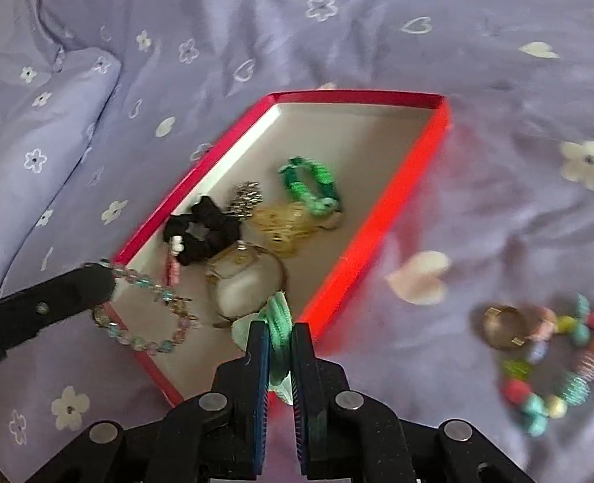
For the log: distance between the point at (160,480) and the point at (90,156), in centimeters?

66.6 cm

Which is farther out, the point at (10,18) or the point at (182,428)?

the point at (10,18)

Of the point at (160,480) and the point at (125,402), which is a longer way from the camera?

the point at (125,402)

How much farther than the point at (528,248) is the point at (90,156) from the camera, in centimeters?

40.1 cm

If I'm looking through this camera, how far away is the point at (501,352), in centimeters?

14.7 cm

